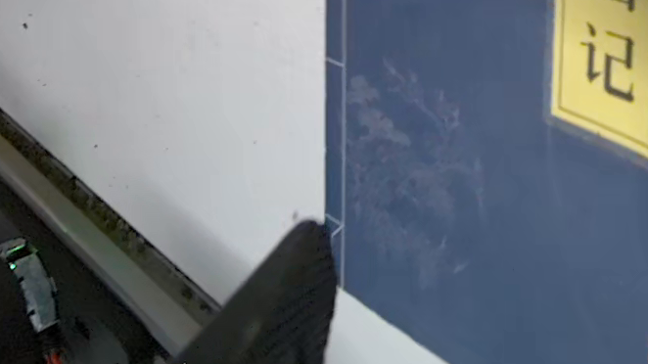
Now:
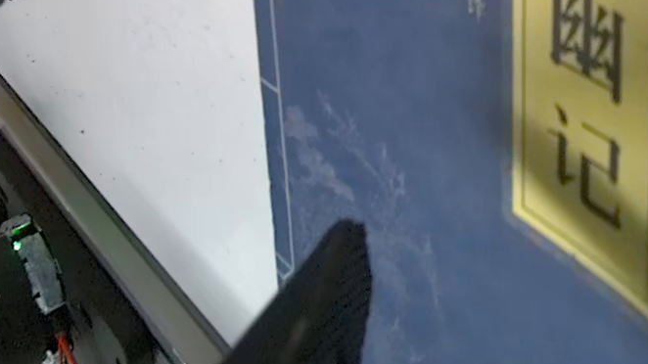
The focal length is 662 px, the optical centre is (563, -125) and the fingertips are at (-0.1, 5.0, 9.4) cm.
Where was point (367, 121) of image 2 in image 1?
[427, 73]
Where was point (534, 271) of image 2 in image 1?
[566, 155]
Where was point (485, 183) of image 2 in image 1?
[529, 97]
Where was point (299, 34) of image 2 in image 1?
[368, 13]
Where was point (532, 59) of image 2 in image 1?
out of view
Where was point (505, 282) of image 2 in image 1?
[542, 171]
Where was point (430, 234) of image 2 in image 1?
[479, 153]
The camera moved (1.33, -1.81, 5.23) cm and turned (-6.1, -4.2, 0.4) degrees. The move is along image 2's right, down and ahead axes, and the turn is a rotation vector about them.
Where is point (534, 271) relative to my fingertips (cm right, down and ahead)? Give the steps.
Same point in image 1: (566, 155)
Lens distortion: small
Corrected for the turn = (566, 155) rotated by (6.1, 4.2, -0.4) degrees = (615, 76)
Parallax in y = 76 − 271 = -195 px
Pixels from centre = 76 − (-125) = 201 px
Depth = (focal length × move down − pixels from centre × move ahead) / parallax = (662 × (-1.81) − 201 × 5.23) / (-195) = (-1198.22 − 1051.23) / (-195) = -2249.45 / (-195) = 11.5 cm
Right of the camera ≈ -0.5 cm
Down from the camera ≈ 6.5 cm
Offset = (right, down, depth) − fingertips = (-0.5, 6.5, 11.5) − (-0.1, 5.0, 9.4) = (-0.4, 1.5, 2.1) cm
Between the fingers? no
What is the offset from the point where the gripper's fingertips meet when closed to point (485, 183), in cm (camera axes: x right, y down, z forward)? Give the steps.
Same point in image 1: (529, 97)
Lens distortion: small
Corrected for the turn = (529, 97) rotated by (6.1, 4.2, -0.4) degrees = (579, 21)
Parallax in y = 21 − 183 = -162 px
Pixels from centre = 21 − (-125) = 146 px
Depth = (focal length × move down − pixels from centre × move ahead) / parallax = (662 × (-1.81) − 146 × 5.23) / (-162) = (-1198.22 − 763.58) / (-162) = -1961.8 / (-162) = 12.1 cm
Right of the camera ≈ -1.4 cm
Down from the camera ≈ 5.3 cm
Offset = (right, down, depth) − fingertips = (-1.4, 5.3, 12.1) − (-0.1, 5.0, 9.4) = (-1.3, 0.3, 2.7) cm
Between the fingers? no
